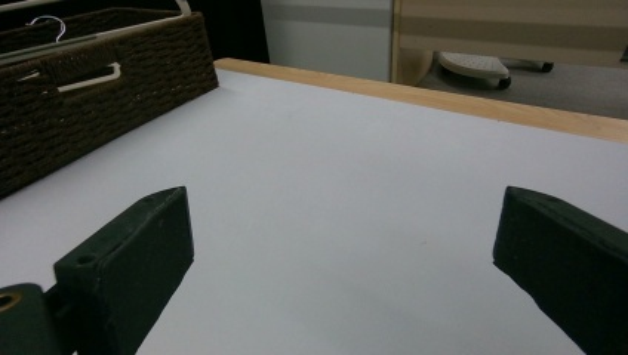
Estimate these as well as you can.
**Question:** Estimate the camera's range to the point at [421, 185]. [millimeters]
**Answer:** ~313mm

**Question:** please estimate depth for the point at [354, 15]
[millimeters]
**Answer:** ~1442mm

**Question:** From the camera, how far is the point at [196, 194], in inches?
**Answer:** ~13.3in

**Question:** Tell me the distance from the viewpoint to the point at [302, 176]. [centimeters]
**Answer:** ~34.3cm

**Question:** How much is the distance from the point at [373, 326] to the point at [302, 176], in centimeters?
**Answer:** ~17.2cm

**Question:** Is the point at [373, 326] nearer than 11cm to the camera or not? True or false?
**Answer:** False

